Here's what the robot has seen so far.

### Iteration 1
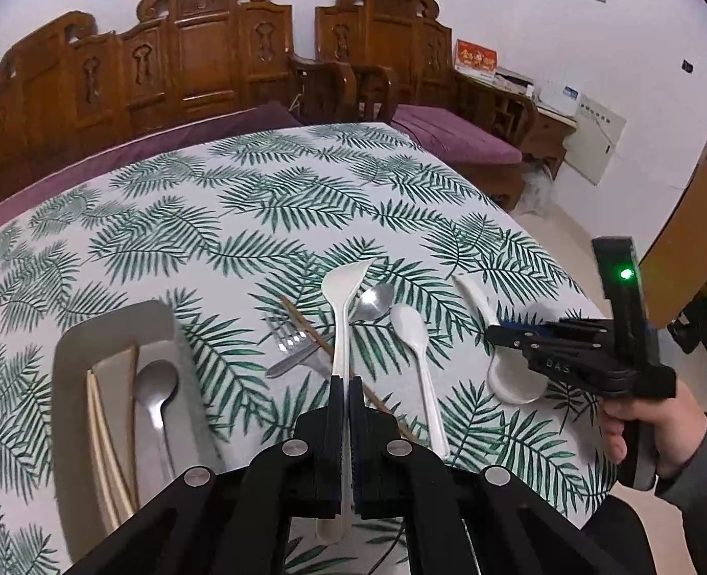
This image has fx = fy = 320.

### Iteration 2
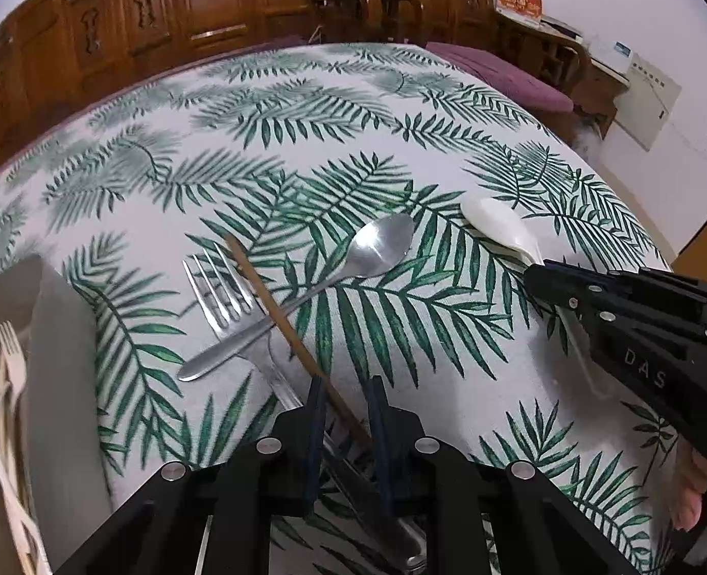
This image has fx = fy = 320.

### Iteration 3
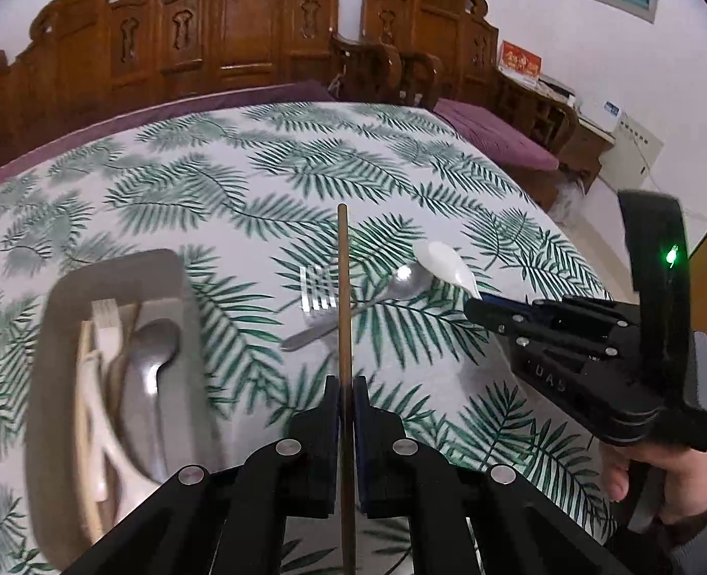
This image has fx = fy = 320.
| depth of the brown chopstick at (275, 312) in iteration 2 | 15.1cm |
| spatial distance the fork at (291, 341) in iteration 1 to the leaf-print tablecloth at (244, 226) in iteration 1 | 18.1cm |
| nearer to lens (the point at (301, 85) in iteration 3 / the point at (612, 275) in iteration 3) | The point at (301, 85) in iteration 3 |
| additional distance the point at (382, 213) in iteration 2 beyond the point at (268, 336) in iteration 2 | 5.0cm |
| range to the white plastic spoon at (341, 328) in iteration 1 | 15.3cm |
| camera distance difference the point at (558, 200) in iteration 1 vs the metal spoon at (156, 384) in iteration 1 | 129.4cm |
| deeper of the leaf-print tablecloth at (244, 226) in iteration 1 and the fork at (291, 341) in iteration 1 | The leaf-print tablecloth |
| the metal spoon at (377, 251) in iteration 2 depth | 16.5cm |
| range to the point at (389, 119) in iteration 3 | 56.0cm |
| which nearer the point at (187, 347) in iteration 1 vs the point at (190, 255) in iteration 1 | The point at (187, 347) in iteration 1 |
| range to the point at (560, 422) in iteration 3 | 20.7cm |
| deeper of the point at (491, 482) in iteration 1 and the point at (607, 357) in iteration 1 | The point at (607, 357) in iteration 1 |
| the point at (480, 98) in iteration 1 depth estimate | 118.0cm |
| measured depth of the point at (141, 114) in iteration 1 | 86.1cm |
